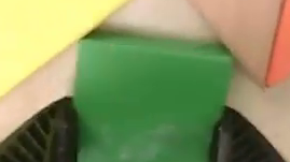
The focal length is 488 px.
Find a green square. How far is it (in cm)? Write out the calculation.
Pixel: (145, 102)
Opposite edges: (73, 99), (219, 117)
Apparent size = sqrt((219 - 73)^2 + (117 - 99)^2) = 147 px
Actual size ≈ 3.9 cm
Distance from the camera = focal length * actual size / apparent size = 488 * 3.9 / 147 = 12.9 cm
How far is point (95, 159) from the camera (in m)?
0.136
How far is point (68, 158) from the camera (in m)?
0.118
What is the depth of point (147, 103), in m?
0.131
